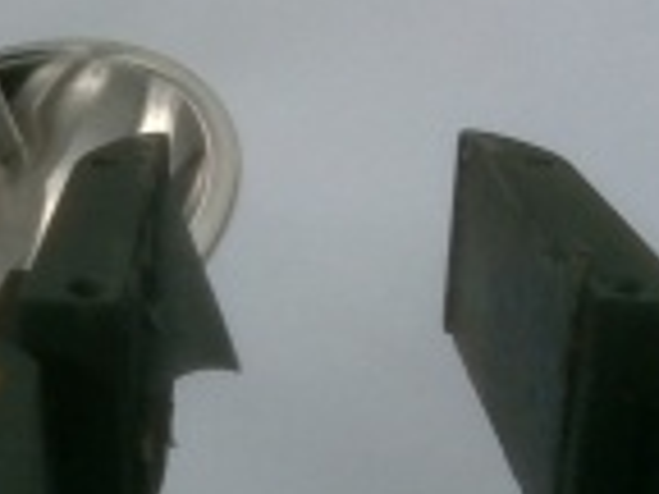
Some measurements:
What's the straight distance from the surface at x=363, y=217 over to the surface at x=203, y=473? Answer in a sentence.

The real-world distance between the surface at x=363, y=217 and the surface at x=203, y=473 is approximately 9.1 cm.

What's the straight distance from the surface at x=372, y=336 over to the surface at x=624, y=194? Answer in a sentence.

The real-world distance between the surface at x=372, y=336 and the surface at x=624, y=194 is approximately 8.8 cm.

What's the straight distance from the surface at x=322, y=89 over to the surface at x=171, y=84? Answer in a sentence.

The real-world distance between the surface at x=322, y=89 and the surface at x=171, y=84 is approximately 5.3 cm.

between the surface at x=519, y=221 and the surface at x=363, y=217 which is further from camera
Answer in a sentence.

Comparing the surface at x=519, y=221 with the surface at x=363, y=217, the object at greater depth is the surface at x=363, y=217.

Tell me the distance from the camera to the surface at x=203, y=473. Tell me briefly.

The surface at x=203, y=473 is at a depth of 25.4 cm.

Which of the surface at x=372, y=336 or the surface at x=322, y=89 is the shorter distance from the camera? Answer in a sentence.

Of the surface at x=322, y=89 and the surface at x=372, y=336, the one nearer the lens is the surface at x=372, y=336.

